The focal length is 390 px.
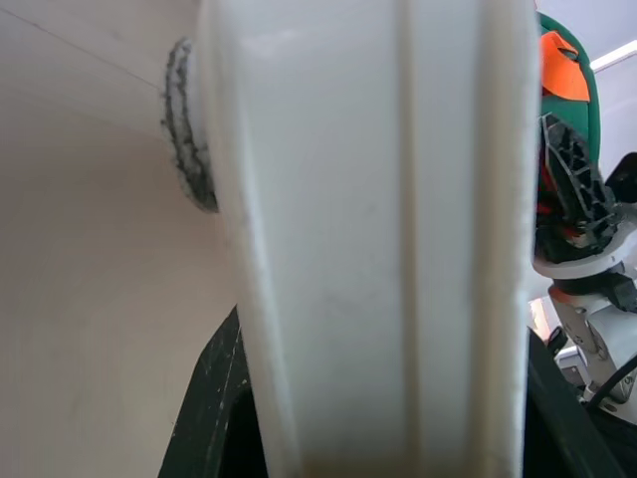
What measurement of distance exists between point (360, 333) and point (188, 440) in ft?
0.100

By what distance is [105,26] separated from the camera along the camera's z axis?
0.675 ft

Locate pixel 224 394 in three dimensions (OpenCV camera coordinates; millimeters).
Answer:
(-15, 25, 63)

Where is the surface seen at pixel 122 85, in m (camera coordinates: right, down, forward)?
(-0.101, -0.081, 0.201)

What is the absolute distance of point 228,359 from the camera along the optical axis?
6.7 cm

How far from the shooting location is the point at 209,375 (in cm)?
6.6

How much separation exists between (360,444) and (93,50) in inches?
8.58

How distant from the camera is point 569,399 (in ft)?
0.209

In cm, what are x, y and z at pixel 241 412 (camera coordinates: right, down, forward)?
(-1.2, 2.7, 6.2)

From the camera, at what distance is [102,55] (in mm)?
196

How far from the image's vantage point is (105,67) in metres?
0.195

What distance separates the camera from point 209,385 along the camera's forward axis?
0.064 metres

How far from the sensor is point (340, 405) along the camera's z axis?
2.28 inches

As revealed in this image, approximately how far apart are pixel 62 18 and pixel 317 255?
8.14 inches

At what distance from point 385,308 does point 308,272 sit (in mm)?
12

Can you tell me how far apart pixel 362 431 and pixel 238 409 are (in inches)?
0.77

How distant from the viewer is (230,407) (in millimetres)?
60
